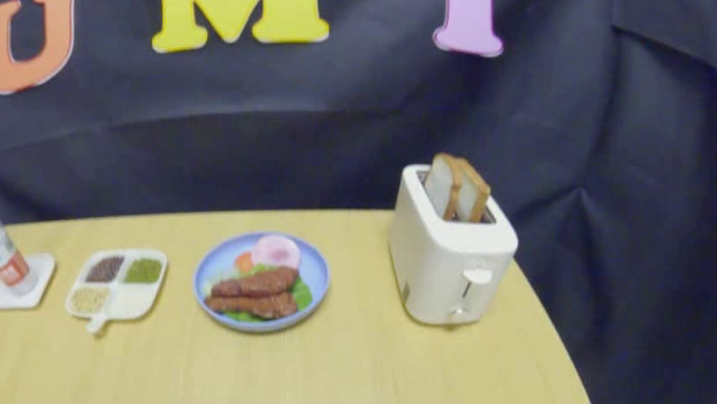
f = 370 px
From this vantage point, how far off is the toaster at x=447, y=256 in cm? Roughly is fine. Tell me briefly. Approximately 43 centimeters.
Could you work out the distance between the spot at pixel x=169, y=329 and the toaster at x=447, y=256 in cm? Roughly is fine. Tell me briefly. Around 38 centimeters.
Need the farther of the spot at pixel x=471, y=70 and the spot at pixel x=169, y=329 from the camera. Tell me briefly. Farther: the spot at pixel x=471, y=70
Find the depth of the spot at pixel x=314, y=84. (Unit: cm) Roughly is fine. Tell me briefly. It's about 69 centimeters away.
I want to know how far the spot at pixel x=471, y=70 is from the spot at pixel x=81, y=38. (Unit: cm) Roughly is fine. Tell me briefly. approx 79 centimeters
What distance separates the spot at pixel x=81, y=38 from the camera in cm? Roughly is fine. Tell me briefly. I'd say 51 centimeters.
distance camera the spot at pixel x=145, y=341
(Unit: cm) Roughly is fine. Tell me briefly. Roughly 40 centimeters.
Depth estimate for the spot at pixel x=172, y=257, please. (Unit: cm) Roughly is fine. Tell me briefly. 56 centimeters.
